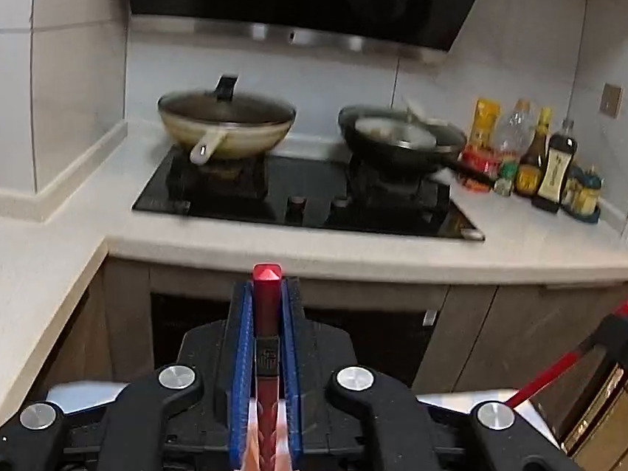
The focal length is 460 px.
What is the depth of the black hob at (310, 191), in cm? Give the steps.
Real size ≈ 71.1 cm
Edge pixels: (151, 178), (452, 203)
Size in the image = sqrt((452 - 151)^2 + (203 - 178)^2) = 302 px
Depth = focal length * real size / size in the image = 460 * 71.1 / 302 = 108.3 cm
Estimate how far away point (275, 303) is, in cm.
11.4
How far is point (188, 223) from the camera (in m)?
0.87
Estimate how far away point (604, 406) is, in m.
0.94
